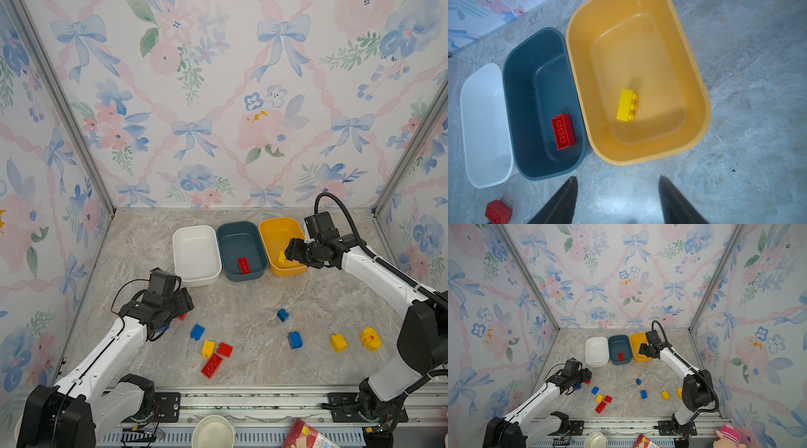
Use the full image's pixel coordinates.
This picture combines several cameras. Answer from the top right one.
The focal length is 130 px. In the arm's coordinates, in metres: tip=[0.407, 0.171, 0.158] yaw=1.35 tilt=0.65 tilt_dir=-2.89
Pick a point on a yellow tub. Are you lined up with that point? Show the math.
Yellow tub: at (633, 58)
Spot straight below the gripper: (636, 158)
Gap right in the image: about -0.014 m
Gap up in the image: about 0.160 m
Image right, in the arm's axes = (cos(yaw), sin(yaw)) = (cos(1.35), sin(1.35)) = (0.219, 0.976)
Image up, in the arm's axes = (-sin(yaw), cos(yaw)) = (-0.976, 0.219)
Move = gap right * image right + gap up * image up = -0.014 * (0.219, 0.976) + 0.160 * (-0.976, 0.219) = (-0.159, 0.021) m
New position = tip + move = (0.407, 0.171) + (-0.159, 0.021) = (0.248, 0.192) m
Distance to move = sqrt((-0.159)^2 + 0.021^2) = 0.160 m
Lined up (within 0.02 m)? 0.160 >= 0.02, so no
